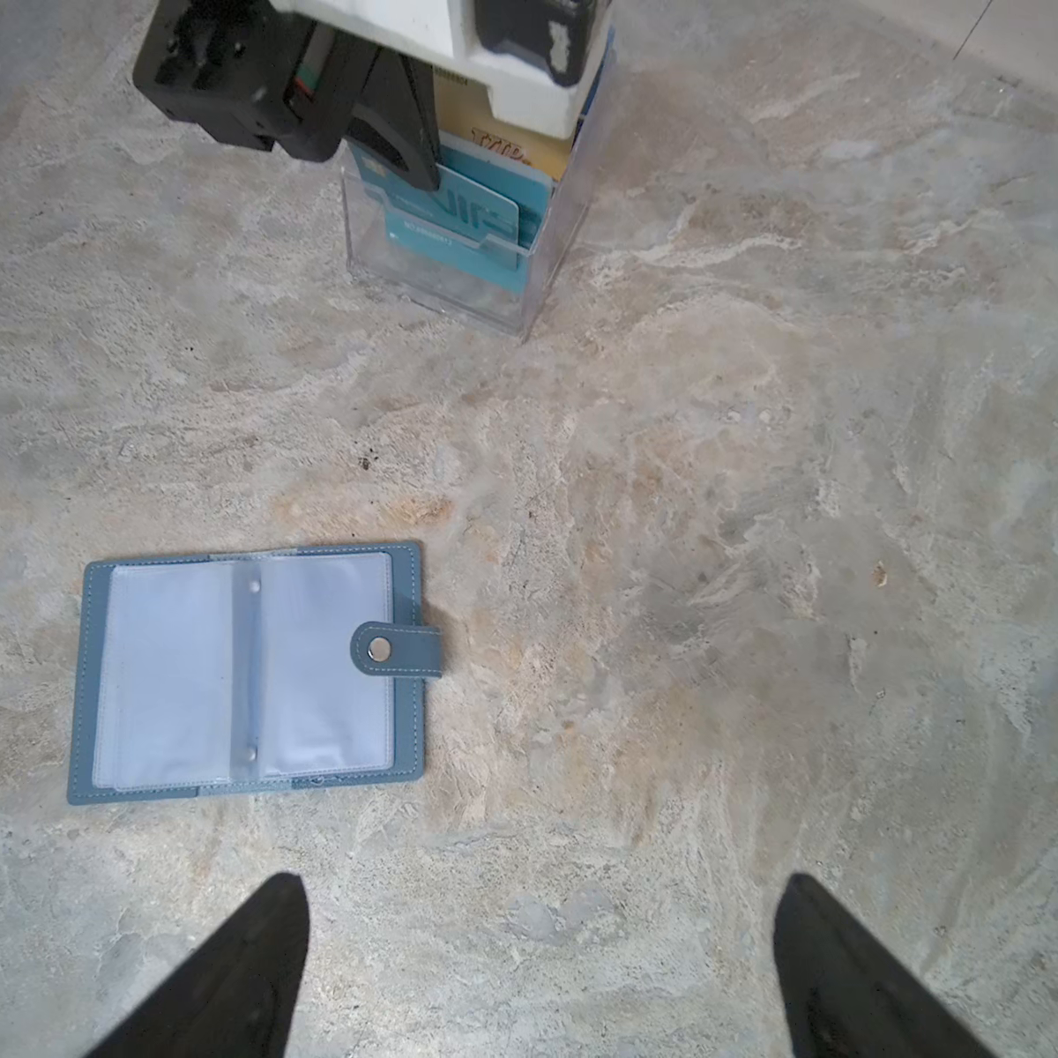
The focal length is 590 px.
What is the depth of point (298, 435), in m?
0.309
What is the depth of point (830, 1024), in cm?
7.5
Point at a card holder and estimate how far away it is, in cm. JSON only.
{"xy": [414, 724], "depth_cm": 27.2}
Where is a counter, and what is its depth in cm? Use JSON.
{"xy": [904, 549], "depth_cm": 29.9}
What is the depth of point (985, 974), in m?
0.258
